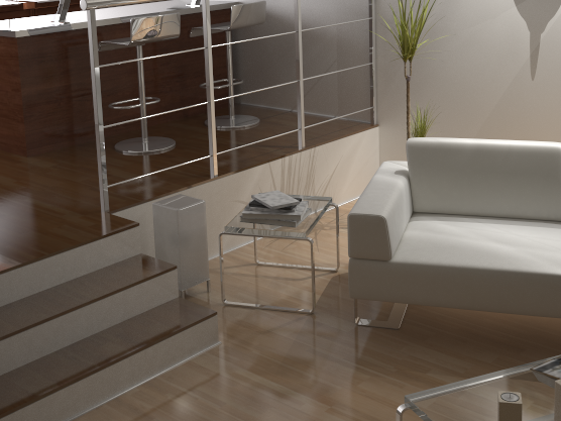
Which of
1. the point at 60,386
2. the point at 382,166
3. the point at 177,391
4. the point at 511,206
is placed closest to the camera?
the point at 60,386

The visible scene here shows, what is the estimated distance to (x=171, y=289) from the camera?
4076 mm

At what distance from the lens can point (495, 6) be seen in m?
5.17

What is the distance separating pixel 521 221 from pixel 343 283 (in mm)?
943

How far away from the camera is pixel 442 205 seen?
14.2 feet

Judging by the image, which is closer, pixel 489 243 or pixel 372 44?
pixel 489 243

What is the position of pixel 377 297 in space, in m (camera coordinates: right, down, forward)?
(0.42, 0.36, 3.92)

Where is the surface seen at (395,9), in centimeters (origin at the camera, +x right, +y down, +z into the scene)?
(74, -129, 563)

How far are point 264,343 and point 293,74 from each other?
2827 mm

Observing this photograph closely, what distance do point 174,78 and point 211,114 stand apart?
153 cm

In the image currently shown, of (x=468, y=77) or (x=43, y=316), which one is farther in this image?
(x=468, y=77)

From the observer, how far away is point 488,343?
3.95m

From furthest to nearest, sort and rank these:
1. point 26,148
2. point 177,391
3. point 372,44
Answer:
point 372,44 > point 26,148 > point 177,391

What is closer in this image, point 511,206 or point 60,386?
point 60,386

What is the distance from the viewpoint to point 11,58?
17.3 feet

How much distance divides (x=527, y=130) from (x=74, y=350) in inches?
118

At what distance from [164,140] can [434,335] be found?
235 cm

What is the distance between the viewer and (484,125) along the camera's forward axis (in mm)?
5440

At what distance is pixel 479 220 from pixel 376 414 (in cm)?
121

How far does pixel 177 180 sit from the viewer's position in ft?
15.9

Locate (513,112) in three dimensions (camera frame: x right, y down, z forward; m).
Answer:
(1.38, -0.59, 5.29)

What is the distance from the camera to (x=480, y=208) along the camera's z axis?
429 cm

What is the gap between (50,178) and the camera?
496 cm
